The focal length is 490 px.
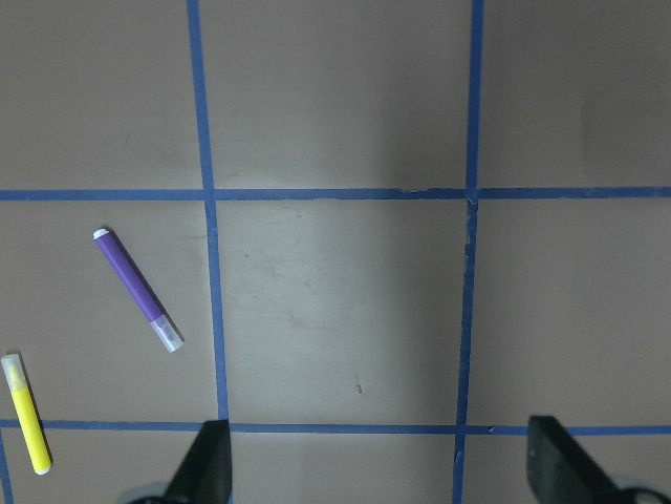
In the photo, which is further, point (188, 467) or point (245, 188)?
point (245, 188)

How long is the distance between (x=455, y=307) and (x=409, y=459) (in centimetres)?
17.1

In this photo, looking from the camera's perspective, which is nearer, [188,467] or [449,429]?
[188,467]

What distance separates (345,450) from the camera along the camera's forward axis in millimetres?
505

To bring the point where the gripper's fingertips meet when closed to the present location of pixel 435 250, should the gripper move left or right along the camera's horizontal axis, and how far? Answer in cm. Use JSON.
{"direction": "right", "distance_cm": 7.9}

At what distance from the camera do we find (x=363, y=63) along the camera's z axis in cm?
42.0

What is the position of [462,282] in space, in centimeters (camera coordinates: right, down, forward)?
(11.8, 2.7, 46.1)

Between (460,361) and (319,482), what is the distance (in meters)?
0.198

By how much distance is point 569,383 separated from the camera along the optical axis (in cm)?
48.1

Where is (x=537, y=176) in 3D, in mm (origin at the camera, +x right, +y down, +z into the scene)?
(179, -69, 437)

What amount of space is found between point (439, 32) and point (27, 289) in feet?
1.486

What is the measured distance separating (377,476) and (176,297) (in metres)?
0.278

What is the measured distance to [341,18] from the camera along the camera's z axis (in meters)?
0.412

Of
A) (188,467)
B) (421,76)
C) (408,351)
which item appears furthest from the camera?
(408,351)

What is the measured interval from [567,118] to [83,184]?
17.35 inches

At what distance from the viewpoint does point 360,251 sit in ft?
1.498

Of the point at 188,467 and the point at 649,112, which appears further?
the point at 649,112

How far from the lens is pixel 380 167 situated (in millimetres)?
439

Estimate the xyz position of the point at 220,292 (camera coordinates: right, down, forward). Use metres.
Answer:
(-0.113, 0.037, 0.469)

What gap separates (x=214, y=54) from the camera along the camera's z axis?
421 millimetres

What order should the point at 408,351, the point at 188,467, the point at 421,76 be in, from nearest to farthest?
the point at 188,467, the point at 421,76, the point at 408,351

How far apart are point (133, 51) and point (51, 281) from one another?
23.1 centimetres

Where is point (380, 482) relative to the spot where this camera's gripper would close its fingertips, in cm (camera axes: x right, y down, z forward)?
(3.1, 18.3, 35.2)

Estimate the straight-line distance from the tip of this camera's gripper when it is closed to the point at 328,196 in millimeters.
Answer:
307

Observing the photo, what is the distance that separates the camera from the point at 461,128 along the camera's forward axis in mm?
430

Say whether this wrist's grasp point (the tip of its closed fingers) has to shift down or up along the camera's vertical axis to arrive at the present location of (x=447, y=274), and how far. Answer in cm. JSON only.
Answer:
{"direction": "up", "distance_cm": 3.8}

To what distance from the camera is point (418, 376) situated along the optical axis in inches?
19.05
